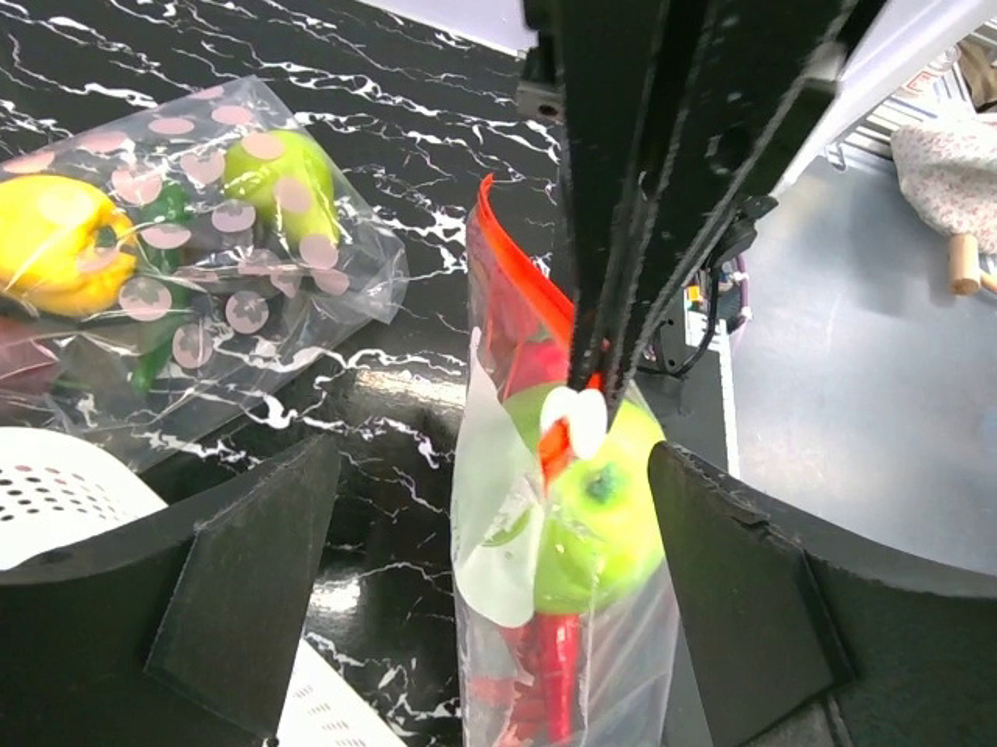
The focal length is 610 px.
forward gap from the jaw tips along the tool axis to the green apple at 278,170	0.28 m
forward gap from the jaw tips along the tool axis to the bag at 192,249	0.21 m
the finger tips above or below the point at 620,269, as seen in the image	Below
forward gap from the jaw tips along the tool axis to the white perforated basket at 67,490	0.07 m
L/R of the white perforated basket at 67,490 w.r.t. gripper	Left
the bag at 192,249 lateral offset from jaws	Left 0.18 m
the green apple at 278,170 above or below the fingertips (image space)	Above
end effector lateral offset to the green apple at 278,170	Left 0.15 m
